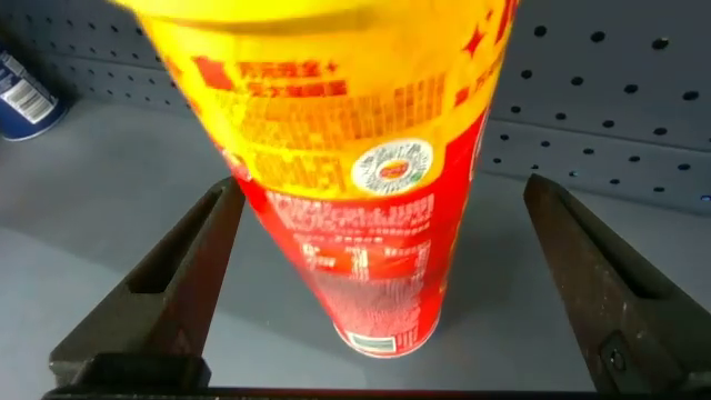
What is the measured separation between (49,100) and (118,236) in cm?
18.4

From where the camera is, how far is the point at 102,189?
0.302m

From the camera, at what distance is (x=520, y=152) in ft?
0.798

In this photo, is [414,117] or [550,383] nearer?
[414,117]

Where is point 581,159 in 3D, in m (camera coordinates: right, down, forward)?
(0.143, -0.025, 0.231)

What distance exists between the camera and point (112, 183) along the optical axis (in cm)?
30.5

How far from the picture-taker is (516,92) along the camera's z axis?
0.684ft

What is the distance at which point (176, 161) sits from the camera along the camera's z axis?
312mm

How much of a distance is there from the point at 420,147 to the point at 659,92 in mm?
190

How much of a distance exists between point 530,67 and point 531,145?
5.8cm

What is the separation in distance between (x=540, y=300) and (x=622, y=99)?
0.118 m

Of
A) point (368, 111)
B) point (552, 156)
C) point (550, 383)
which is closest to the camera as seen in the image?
point (368, 111)

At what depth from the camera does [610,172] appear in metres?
0.230

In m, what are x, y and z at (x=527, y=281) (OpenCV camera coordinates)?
(0.104, 0.050, 0.222)

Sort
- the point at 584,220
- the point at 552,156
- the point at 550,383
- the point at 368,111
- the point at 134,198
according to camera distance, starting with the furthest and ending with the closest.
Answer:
the point at 134,198, the point at 552,156, the point at 550,383, the point at 584,220, the point at 368,111

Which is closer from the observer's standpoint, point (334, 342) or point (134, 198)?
point (334, 342)

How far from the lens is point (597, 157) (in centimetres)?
22.5

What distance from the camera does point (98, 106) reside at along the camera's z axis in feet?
1.215

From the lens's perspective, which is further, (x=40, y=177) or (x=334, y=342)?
(x=40, y=177)

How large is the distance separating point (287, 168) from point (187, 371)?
41 millimetres

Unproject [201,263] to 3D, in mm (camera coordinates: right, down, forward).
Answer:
(-38, 16, 91)

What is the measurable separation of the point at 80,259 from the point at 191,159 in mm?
108

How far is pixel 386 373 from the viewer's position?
201mm
